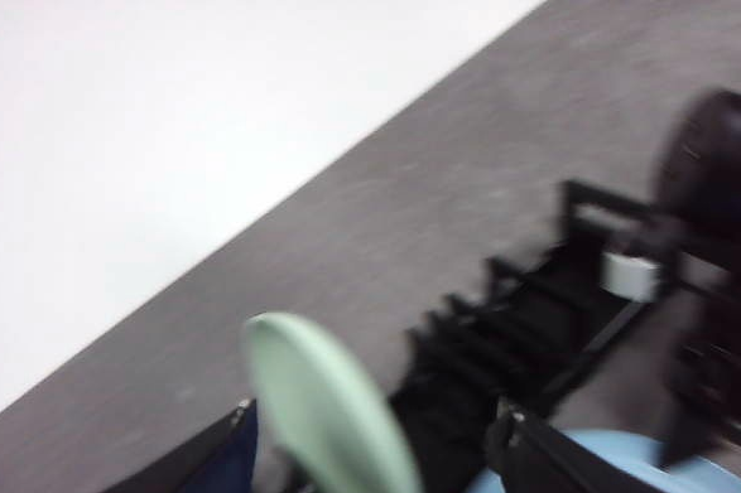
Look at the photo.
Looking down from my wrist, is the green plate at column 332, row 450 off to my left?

yes

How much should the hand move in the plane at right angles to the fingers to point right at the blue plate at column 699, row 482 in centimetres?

right: 17.8 and down: 13.4

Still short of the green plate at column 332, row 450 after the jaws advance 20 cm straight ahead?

yes

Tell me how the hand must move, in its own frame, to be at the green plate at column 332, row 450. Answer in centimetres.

left: 3.6, down: 19.9 and forward: 28.2

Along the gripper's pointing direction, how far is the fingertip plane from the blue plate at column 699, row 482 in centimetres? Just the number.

16.0

